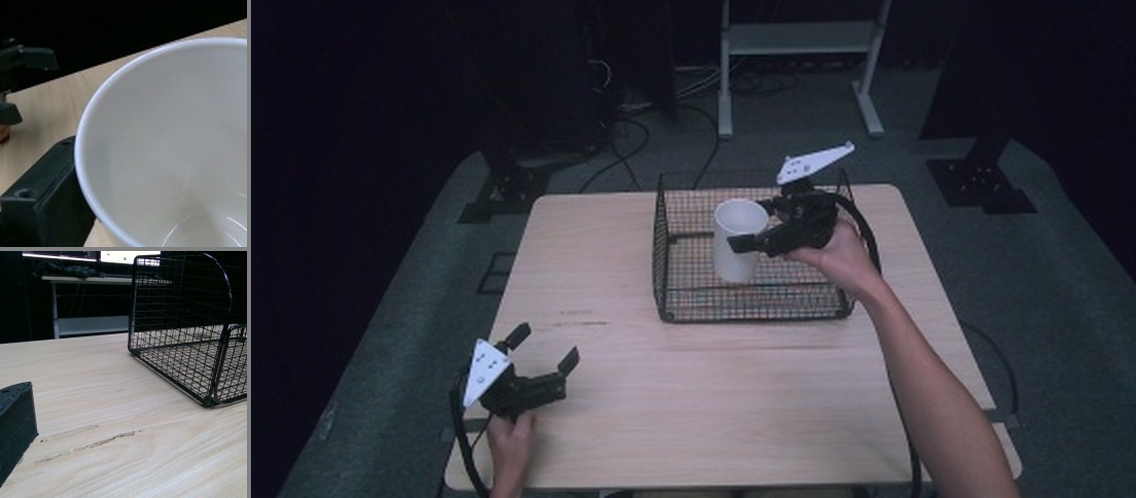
What distance separates the cup located at (227,175) from pixel (59,116) (cm)? Round it.
About 39 cm
what is distance of the cup located at (227,175) to the camera
(in cm) Round it.
About 12 cm
Which is closest to the camera between pixel (170,155) and pixel (94,84)?
Pixel (170,155)
Pixel (196,158) — depth (cm)? Round it.
About 11 cm
Of the two, pixel (19,53) and pixel (233,43), which is closest to the camera?
Pixel (233,43)
Pixel (124,213) — depth (cm)? Round it.
About 10 cm
Tell me if pixel (59,116) is nearer to the camera than 110 cm. (yes/no)
Yes
